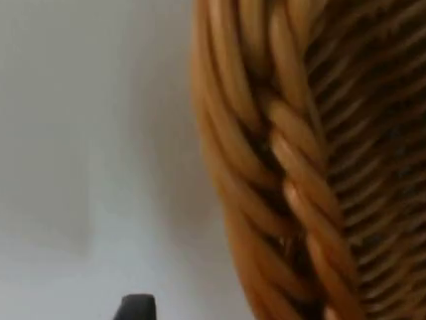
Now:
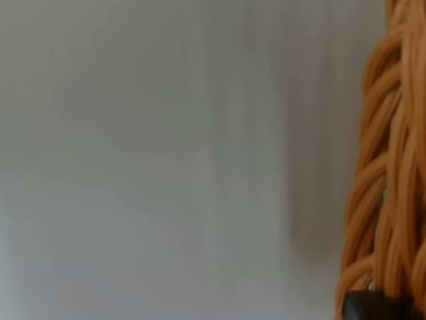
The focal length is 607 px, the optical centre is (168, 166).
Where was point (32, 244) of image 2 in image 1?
out of view
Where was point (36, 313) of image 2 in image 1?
out of view
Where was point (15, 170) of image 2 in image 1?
out of view
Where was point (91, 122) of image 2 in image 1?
out of view
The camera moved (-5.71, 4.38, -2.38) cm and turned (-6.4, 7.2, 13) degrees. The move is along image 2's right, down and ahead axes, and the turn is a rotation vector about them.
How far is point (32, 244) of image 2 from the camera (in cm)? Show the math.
Match in image 1: out of view, so can't triangulate
Depth: about 16.9 cm
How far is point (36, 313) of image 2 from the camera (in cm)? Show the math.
Match in image 1: out of view, so can't triangulate
Depth: about 17.6 cm
